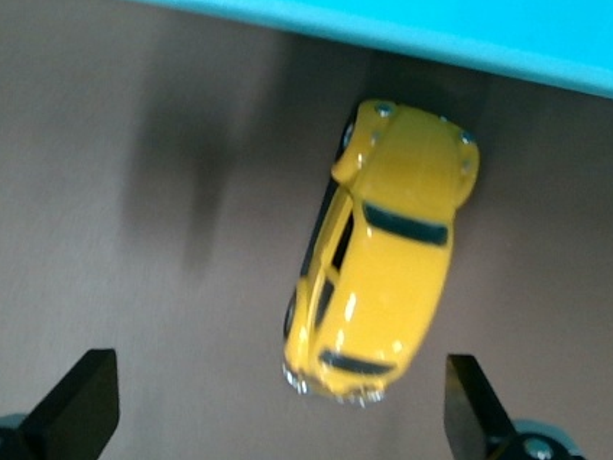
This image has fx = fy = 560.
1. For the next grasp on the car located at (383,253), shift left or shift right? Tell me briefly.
Confirmed: right.
